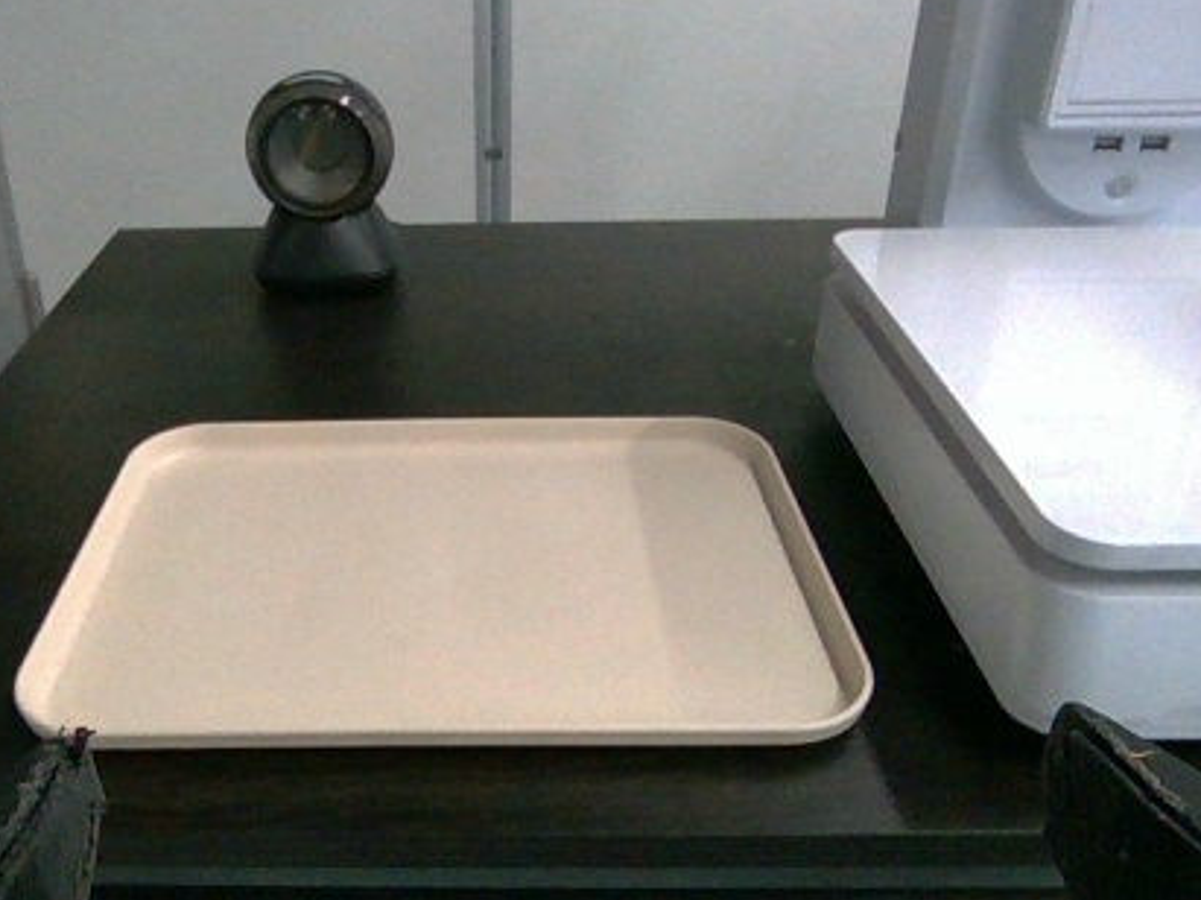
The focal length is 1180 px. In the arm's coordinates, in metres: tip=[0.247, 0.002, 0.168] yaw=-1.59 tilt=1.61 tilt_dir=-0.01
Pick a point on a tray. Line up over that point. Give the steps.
Tray: pixel (533, 580)
Spot straight below the gripper: below the picture
Error right in the picture ≈ 0.022 m
Error up in the picture ≈ 0.325 m
Picture right, in the arm's axes = (cos(yaw), sin(yaw)) = (cos(-1.59), sin(-1.59)) = (-0.019, -1.000)
Picture up, in the arm's axes = (-sin(yaw), cos(yaw)) = (1.000, -0.019)
Move = error right × picture right + error up × picture up = 0.022 × (-0.019, -1.000) + 0.325 × (1.000, -0.019) = (0.325, -0.028) m
Target = tip + move = (0.247, 0.002) + (0.325, -0.028) = (0.572, -0.026) m
Length of the move = √(0.325² + (-0.028)²) = 0.326 m
Lined up before moving (within 0.02 m)? 0.326 ≥ 0.02, so no
